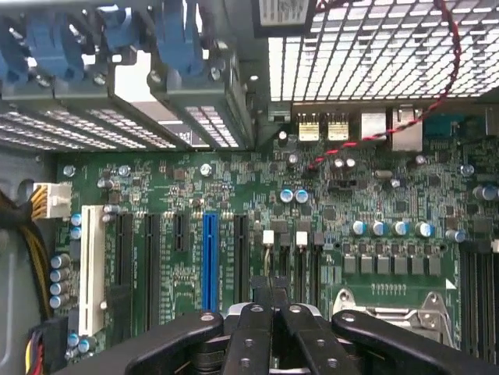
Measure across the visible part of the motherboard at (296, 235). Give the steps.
Actual size ≈ 29.1 cm
Endpoints: (57, 242), (493, 231)
Size in the image = √((493 - 57)² + (242 - 231)²) = 436 px
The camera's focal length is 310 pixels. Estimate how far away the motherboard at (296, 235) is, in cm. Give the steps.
Distance = focal length · actual size / size in the image = 310 · 29.1 / 436 = 20.7 cm
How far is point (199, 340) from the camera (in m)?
0.093
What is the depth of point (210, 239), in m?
0.202
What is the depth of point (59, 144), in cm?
19.1
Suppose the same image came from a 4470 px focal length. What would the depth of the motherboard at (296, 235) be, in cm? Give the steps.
Distance = focal length · actual size / size in the image = 4470 · 29.1 / 436 = 298.3 cm
